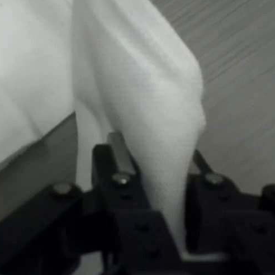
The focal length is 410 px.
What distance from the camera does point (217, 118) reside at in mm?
283

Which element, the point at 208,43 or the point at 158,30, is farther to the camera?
the point at 208,43

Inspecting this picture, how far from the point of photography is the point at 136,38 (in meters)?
0.144

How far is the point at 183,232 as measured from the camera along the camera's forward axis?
0.461 feet

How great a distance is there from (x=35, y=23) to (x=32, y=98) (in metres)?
0.044

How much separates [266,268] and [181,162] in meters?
0.053

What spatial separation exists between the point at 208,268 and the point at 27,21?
6.98 inches

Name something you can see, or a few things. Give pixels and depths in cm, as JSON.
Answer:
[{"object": "white cloth", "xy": [144, 76], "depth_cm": 14.2}]

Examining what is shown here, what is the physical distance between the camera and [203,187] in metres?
0.133

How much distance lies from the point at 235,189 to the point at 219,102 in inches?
6.08

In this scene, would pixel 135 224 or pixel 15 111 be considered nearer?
pixel 135 224

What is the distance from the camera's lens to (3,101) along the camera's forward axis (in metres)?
0.226

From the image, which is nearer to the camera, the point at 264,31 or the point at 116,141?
the point at 116,141

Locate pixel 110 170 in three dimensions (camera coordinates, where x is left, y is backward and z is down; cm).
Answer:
(0.9, -13.8, 1.1)

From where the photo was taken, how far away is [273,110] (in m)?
0.296

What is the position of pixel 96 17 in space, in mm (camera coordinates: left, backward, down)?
(15, -149, -44)

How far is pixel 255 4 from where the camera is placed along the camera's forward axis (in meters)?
0.279

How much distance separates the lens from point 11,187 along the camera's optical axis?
0.244 metres
